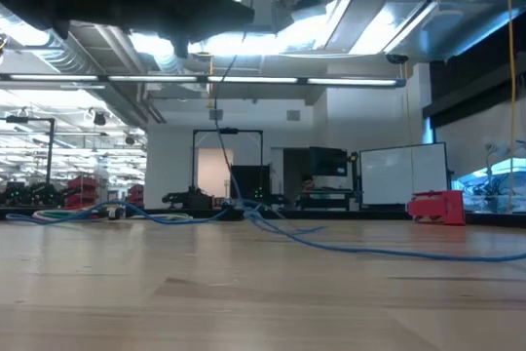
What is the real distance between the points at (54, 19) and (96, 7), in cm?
4.5
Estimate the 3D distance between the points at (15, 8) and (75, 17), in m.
0.06
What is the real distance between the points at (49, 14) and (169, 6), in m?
0.14
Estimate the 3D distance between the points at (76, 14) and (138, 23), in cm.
6.5
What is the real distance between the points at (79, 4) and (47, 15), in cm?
3.4
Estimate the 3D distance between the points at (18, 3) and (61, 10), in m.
0.04
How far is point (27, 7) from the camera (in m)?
0.34
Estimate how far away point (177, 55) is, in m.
0.42
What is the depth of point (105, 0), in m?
0.32
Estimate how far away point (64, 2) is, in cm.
32.5
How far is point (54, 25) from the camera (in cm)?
33.0
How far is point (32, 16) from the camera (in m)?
0.35
